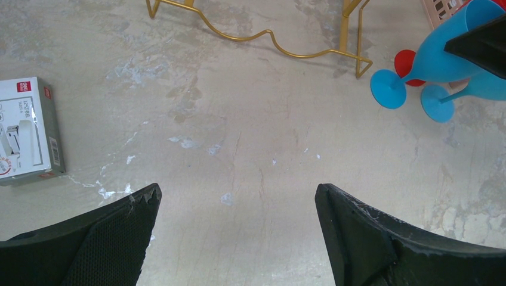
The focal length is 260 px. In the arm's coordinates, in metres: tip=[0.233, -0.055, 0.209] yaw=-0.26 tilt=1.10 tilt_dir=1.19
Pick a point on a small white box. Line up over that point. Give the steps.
Small white box: at (30, 143)
Where the gripper would land: (213, 201)
Offset right in the image ≈ -0.199 m
Offset up in the image ≈ 0.056 m
Image right, in the arm's axes = (cos(yaw), sin(yaw)) = (cos(-0.26), sin(-0.26)) = (0.966, -0.257)
Image up, in the arm's axes = (-sin(yaw), cos(yaw)) = (0.257, 0.966)
Move = offset right × image right + offset up × image up = -0.199 × (0.966, -0.257) + 0.056 × (0.257, 0.966) = (-0.178, 0.105) m
Goal = tip + move = (0.233, -0.055) + (-0.178, 0.105) = (0.055, 0.050) m
Distance to move = √((-0.178)² + 0.105²) = 0.207 m
Already lined up (within 0.02 m)? 0.207 ≥ 0.02, so no
